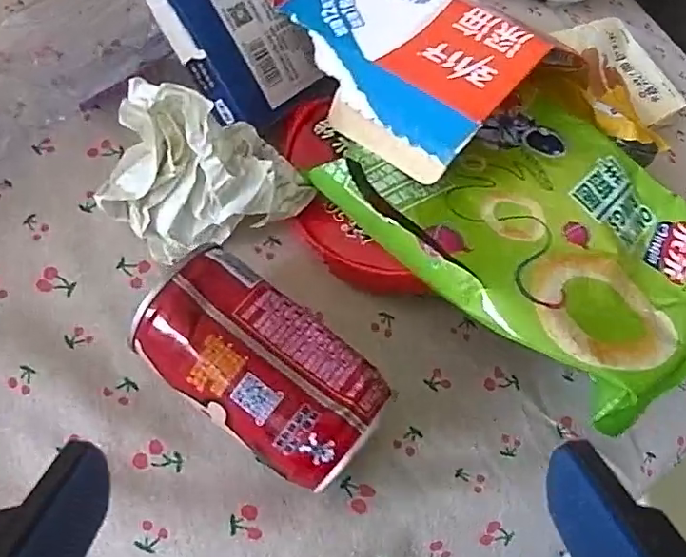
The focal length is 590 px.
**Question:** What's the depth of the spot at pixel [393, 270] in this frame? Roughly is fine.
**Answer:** 24 cm

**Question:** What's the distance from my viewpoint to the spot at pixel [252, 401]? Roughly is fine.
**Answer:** 18 cm

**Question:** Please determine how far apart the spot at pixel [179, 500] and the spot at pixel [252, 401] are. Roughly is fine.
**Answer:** 5 cm

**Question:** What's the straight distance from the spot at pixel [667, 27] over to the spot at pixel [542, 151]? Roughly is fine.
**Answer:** 55 cm

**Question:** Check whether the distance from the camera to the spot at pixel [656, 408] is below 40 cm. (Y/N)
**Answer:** Y

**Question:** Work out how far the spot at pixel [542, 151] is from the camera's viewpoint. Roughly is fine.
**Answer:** 27 cm

